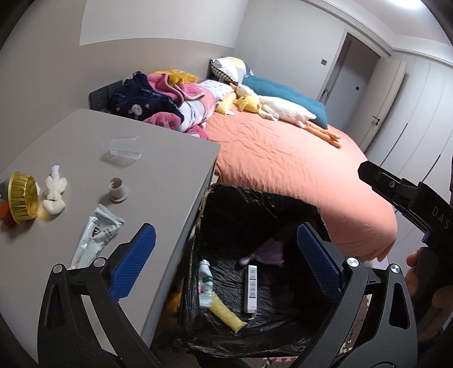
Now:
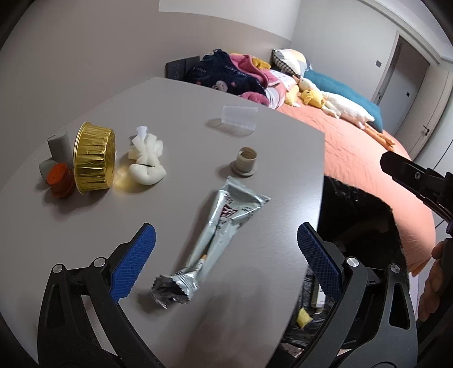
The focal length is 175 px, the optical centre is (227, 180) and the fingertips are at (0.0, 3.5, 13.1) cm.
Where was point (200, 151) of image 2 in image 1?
[90, 183]
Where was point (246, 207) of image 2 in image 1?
[106, 229]
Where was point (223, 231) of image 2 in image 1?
[88, 247]
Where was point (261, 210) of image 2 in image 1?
[122, 230]
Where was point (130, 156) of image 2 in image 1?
[45, 193]
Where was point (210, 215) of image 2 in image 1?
[82, 236]
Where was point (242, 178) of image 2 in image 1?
[115, 203]
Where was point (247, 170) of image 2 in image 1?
[118, 197]
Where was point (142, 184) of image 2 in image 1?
[51, 214]
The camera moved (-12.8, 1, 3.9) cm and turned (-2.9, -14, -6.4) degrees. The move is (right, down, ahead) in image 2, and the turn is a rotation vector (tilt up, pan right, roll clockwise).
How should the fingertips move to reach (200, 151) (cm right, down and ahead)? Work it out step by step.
In image 1: (90, 183)
Lens distortion: too large to triangulate
Depth by eye ≈ 23.6 cm
Right of the camera ≈ -3.8 cm
Down from the camera ≈ -4.0 cm
Offset = (right, down, depth) - fingertips = (-3.8, -4.0, 23.6) - (0.0, 3.5, 13.1) = (-3.8, -7.5, 10.5) cm
Is that point where the fingertips would close? no
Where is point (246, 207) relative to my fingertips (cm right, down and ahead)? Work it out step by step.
In image 1: (106, 229)
Lens distortion: too large to triangulate
Depth by eye ≈ 17.2 cm
Right of the camera = (x - centre x) * depth / focal length = (246 - 227) * 17.2 / 175 = 1.9 cm
Down from the camera = (y - centre y) * depth / focal length = (207 - 180) * 17.2 / 175 = 2.7 cm
Offset = (right, down, depth) - fingertips = (1.9, 2.7, 17.2) - (0.0, 3.5, 13.1) = (1.9, -0.8, 4.1) cm
Is that point where the fingertips would close? no
